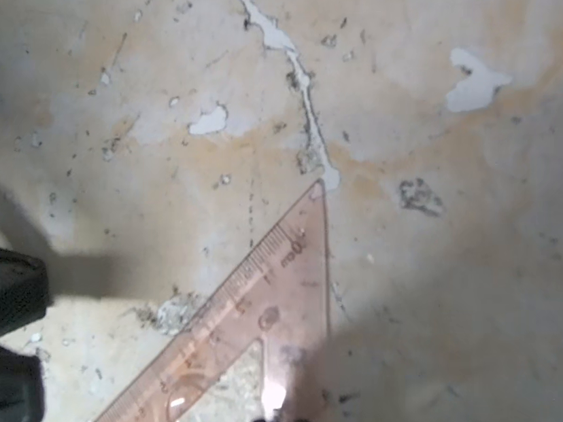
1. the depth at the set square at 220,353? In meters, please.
Roughly 0.117 m.
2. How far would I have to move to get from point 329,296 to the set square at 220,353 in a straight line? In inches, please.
Roughly 1.3 in.
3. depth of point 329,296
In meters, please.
Roughly 0.106 m.
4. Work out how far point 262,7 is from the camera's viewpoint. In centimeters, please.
Roughly 10.4 cm.
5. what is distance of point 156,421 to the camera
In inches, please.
Roughly 4.9 in.
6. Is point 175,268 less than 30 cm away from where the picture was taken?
Yes.
